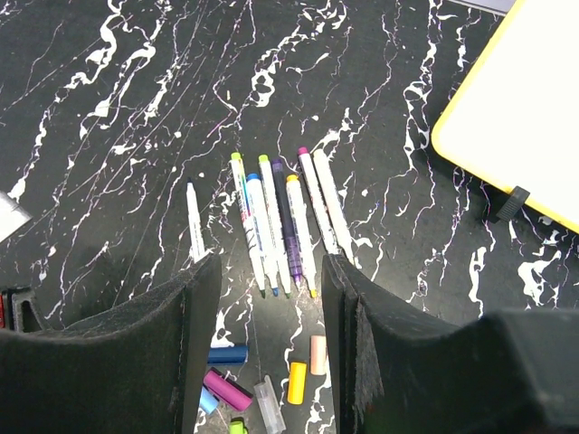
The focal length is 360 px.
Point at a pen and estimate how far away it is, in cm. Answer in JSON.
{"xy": [294, 189], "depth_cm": 32.5}
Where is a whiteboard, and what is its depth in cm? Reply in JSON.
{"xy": [507, 127], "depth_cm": 30.5}
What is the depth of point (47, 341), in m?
0.04
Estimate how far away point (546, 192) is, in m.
0.31
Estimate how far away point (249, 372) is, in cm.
29.4
